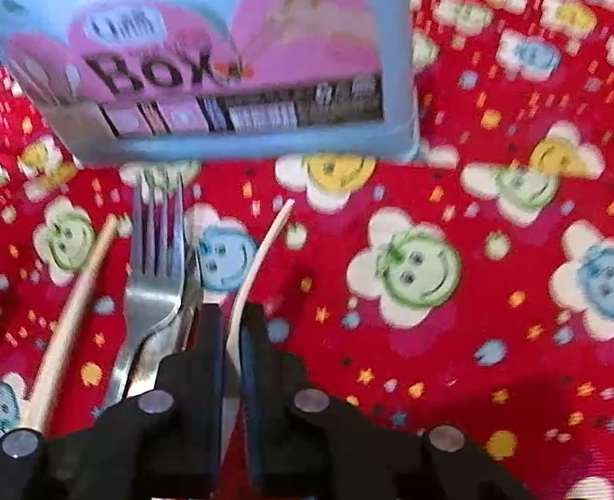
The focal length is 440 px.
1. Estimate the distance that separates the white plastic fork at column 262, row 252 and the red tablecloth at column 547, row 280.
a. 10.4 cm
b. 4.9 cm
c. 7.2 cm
a. 10.4 cm
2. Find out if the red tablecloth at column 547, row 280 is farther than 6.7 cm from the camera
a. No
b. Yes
b. Yes
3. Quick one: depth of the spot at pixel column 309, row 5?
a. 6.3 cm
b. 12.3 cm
b. 12.3 cm
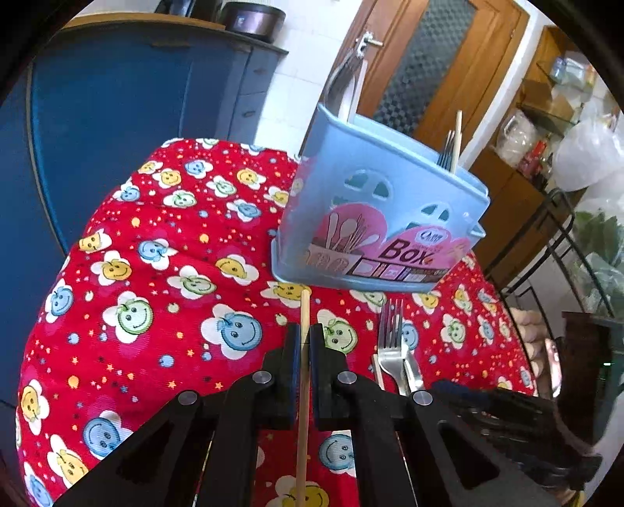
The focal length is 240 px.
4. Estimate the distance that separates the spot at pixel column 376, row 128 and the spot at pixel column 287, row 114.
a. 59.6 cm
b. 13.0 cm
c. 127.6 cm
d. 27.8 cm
c. 127.6 cm
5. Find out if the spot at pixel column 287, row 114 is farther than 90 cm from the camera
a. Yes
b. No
a. Yes
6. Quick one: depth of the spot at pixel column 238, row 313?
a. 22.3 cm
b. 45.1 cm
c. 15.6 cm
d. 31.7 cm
c. 15.6 cm
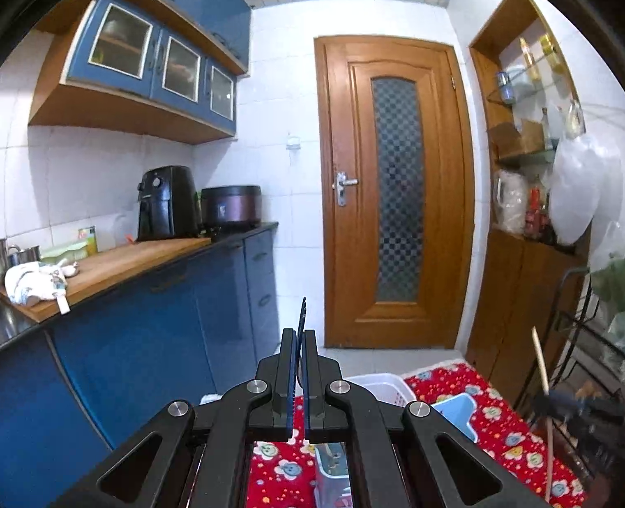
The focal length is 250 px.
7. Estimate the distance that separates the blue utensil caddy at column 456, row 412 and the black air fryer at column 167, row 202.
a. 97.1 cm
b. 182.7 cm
a. 97.1 cm
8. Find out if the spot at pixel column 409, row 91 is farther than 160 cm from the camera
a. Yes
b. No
b. No
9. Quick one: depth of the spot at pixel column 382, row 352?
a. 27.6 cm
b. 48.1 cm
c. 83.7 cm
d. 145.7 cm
d. 145.7 cm
